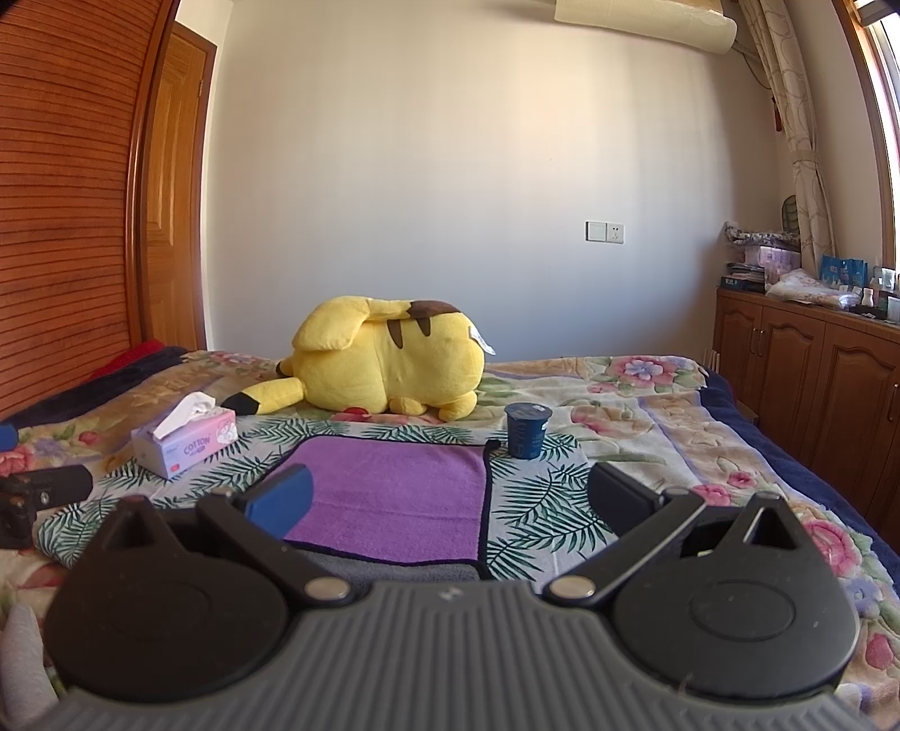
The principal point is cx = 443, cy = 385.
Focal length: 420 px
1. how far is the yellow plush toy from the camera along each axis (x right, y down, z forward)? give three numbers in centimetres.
(-8.7, -2.2, 77.0)
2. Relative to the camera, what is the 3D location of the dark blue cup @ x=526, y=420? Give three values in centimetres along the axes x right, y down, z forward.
(10.2, 7.0, 55.7)
